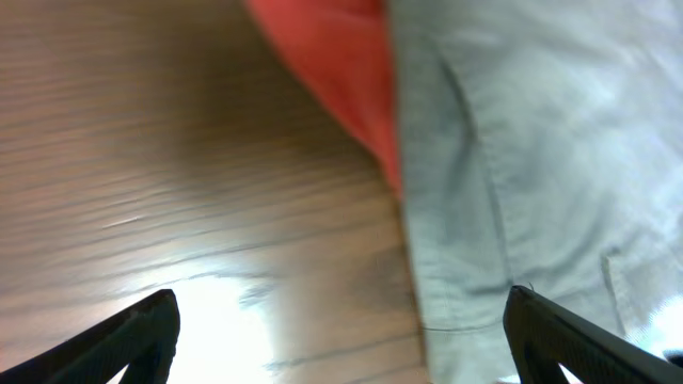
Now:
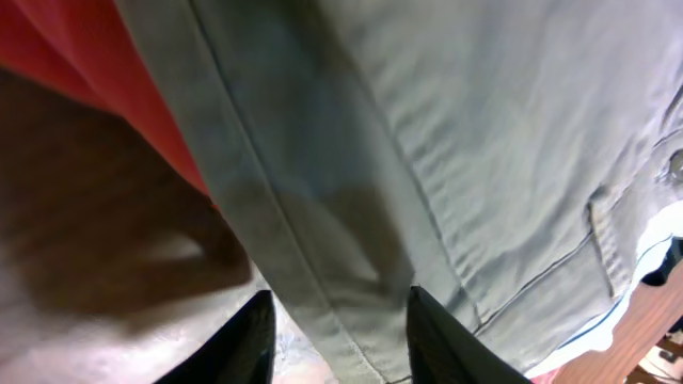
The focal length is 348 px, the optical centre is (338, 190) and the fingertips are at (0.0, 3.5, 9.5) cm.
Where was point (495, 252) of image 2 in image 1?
[533, 262]
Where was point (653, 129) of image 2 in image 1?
[670, 230]
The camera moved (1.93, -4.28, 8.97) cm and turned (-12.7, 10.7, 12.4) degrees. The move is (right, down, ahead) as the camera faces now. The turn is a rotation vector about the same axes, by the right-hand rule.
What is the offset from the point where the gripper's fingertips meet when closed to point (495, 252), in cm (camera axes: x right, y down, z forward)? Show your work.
In image 1: (533, 262)
Lens distortion: small
With the camera's turn undone = (533, 262) rotated by (12.7, -10.7, -12.4) degrees = (456, 149)
Shift in y = 149 − 252 = -103 px
Pixels from centre = 149 − 190 = -41 px
Depth = (focal length × move down − pixels from centre × move ahead) / shift = (348 × (-4.28) − (-41) × 8.97) / (-103) = (-1489.44 − (-367.77)) / (-103) = -1121.67 / (-103) = 10.9 cm
Right of the camera = (x − centre x) × depth / focal length = (495 − 338) × 10.9 / 348 = 4.9 cm
Down from the camera = (y − centre y) × depth / focal length = (252 − 190) × 10.9 / 348 = 1.9 cm
From the fingertips = (right, down, depth) − fingertips = (4.9, 1.9, 10.9) − (0.0, 3.5, 9.5) = (4.9, -1.6, 1.4) cm
Would closing now pinch that exact spot? no
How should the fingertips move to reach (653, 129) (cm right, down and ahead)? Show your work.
In image 1: (670, 230)
Lens distortion: small
With the camera's turn undone = (670, 230) rotated by (12.7, -10.7, -12.4) degrees = (562, 95)
Shift in x = 562 − 653 = -91 px
Pixels from centre = 562 − 338 = 224 px
Depth = (focal length × move right − pixels from centre × move ahead) / shift = (348 × 1.93 − 224 × 8.97) / (-91) = (671.64 − 2009.28) / (-91) = -1337.64 / (-91) = 14.7 cm
Right of the camera ≈ 13.5 cm
Down from the camera ≈ -2.6 cm
From the fingertips = (right, down, depth) − fingertips = (13.5, -2.6, 14.7) − (0.0, 3.5, 9.5) = (13.5, -6.1, 5.2) cm
Would closing now pinch that exact spot? no
